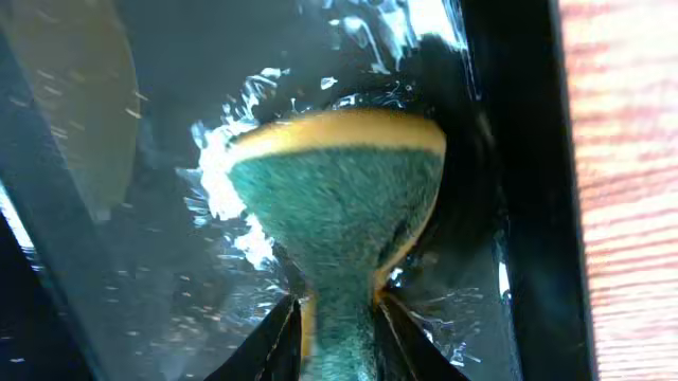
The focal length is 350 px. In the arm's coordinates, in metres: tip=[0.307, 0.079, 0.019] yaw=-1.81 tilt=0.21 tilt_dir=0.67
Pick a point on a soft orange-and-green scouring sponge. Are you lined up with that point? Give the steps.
Soft orange-and-green scouring sponge: at (335, 174)
Spot straight below the gripper: (335, 315)
Gap right in the picture ≈ 0.000 m
Gap up in the picture ≈ 0.041 m
Picture right, in the arm's axes = (cos(yaw), sin(yaw)) = (cos(-1.81), sin(-1.81)) = (-0.237, -0.972)
Picture up, in the arm's axes = (-sin(yaw), cos(yaw)) = (0.972, -0.237)
Move = gap right × picture right + gap up × picture up = 0.000 × (-0.237, -0.972) + 0.041 × (0.972, -0.237) = (0.040, -0.010) m
Goal = tip + move = (0.307, 0.079) + (0.040, -0.010) = (0.347, 0.069) m
Distance to move = √(0.040² + (-0.010)²) = 0.041 m
Lined up (within 0.02 m)? 0.041 ≥ 0.02, so no
